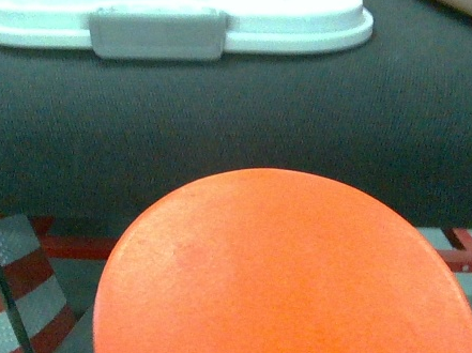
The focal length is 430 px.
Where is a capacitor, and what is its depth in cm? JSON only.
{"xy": [287, 302], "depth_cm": 6.0}
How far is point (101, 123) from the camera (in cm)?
18.9
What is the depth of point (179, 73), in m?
0.210
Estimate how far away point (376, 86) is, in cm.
20.4
